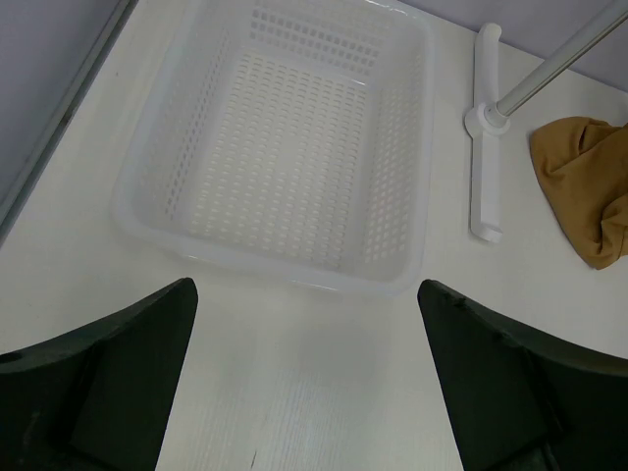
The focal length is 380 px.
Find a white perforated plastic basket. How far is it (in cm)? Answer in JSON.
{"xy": [278, 161], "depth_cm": 45.2}
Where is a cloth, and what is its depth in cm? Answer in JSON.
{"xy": [579, 152], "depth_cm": 57.2}
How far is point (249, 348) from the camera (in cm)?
38.2
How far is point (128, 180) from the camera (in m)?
0.304
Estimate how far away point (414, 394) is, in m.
0.407
